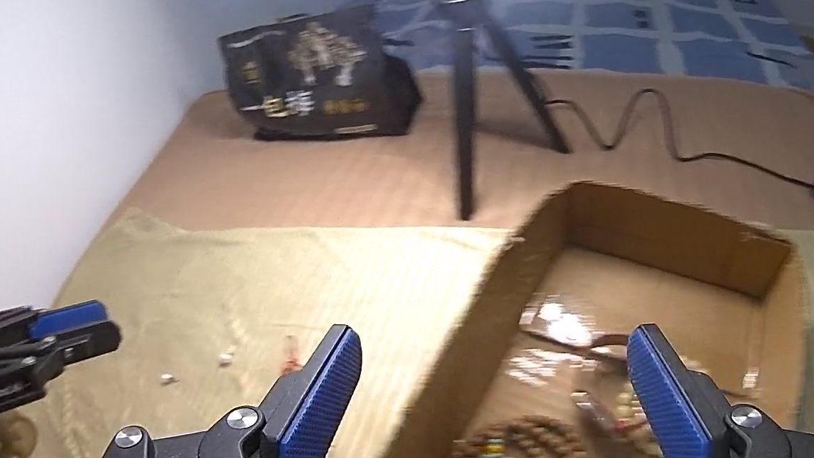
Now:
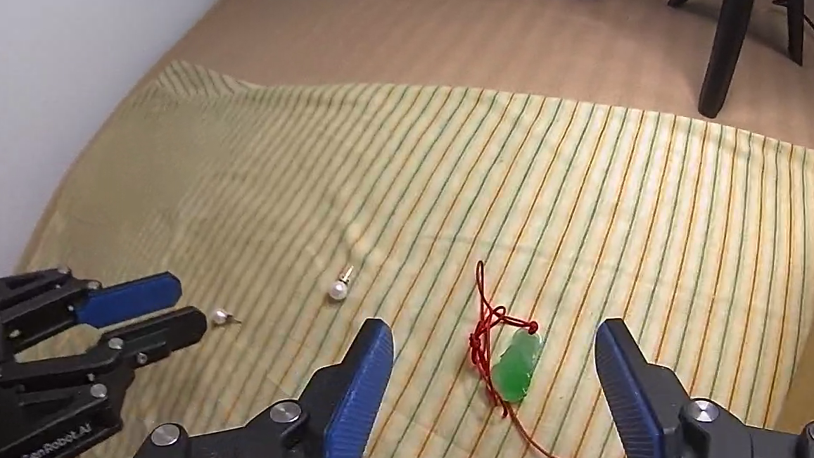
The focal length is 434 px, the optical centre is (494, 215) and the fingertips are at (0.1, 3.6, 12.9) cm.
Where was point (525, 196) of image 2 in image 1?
[323, 296]
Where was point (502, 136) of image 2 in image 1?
[316, 258]
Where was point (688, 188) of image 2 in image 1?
[422, 278]
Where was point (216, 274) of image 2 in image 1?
[163, 355]
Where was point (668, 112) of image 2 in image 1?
[422, 225]
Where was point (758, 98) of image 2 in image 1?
[507, 194]
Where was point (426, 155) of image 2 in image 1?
[275, 274]
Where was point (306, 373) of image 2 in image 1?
[210, 405]
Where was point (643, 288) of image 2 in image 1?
[381, 346]
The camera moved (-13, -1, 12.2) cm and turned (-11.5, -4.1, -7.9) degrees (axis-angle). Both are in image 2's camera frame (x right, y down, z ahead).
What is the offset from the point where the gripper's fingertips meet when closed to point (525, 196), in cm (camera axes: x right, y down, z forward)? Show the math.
Same point in image 1: (323, 296)
Lens distortion: too large to triangulate
Depth by eye ≈ 21.1 cm
Right of the camera = (x - centre x) * depth / focal length = (525 - 494) * 21.1 / 434 = 1.5 cm
Down from the camera = (y - centre y) * depth / focal length = (196 - 215) * 21.1 / 434 = -0.9 cm
Offset = (right, down, depth) - fingertips = (1.5, -0.9, 21.1) - (0.1, 3.6, 12.9) = (1.4, -4.5, 8.2) cm
If I closed now, would that point be between the fingertips? no
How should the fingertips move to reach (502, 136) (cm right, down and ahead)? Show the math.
Same point in image 1: (316, 258)
Lens distortion: too large to triangulate
Depth by eye ≈ 23.4 cm
Right of the camera = (x - centre x) * depth / focal length = (502 - 494) * 23.4 / 434 = 0.4 cm
Down from the camera = (y - centre y) * depth / focal length = (136 - 215) * 23.4 / 434 = -4.3 cm
Offset = (right, down, depth) - fingertips = (0.4, -4.3, 23.4) - (0.1, 3.6, 12.9) = (0.3, -7.9, 10.5) cm
If I closed now, would that point be between the fingertips? no
